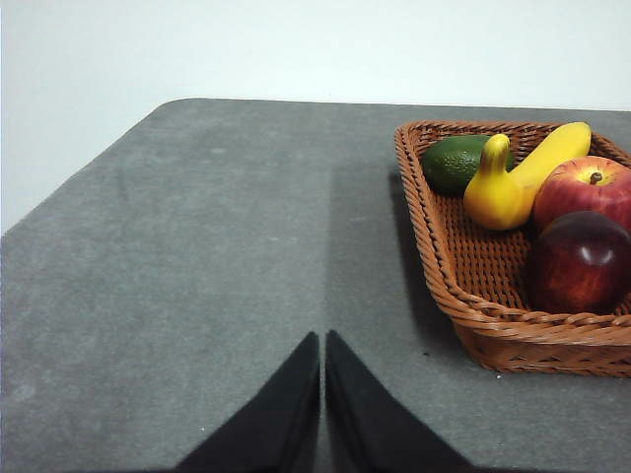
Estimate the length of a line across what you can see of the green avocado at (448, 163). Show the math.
Real size ~ 5.5 cm
Opposite edges: (438, 192), (459, 136)
Size in the image = sqrt((459 - 438)**2 + (192 - 136)**2) = 60 px
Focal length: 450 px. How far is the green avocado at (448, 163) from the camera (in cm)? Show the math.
Depth = focal length * real size / size in the image = 450 * 5.5 / 60 = 41.2 cm
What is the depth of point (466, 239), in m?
0.362
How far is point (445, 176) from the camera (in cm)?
40.9
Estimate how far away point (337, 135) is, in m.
0.587
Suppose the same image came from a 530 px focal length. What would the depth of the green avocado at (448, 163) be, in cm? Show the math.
Depth = focal length * real size / size in the image = 530 * 5.5 / 60 = 48.6 cm
